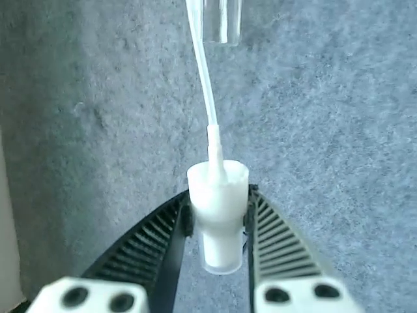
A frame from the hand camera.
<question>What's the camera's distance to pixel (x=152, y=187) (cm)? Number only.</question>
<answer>33.5</answer>
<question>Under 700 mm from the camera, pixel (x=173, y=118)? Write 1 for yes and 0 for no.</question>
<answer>1</answer>
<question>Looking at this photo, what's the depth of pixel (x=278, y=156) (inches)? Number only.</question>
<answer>10.1</answer>
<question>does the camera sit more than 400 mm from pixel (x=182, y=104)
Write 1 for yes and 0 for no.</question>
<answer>0</answer>
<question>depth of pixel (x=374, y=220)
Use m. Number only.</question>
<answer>0.237</answer>
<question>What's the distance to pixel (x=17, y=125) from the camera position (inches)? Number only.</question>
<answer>16.0</answer>
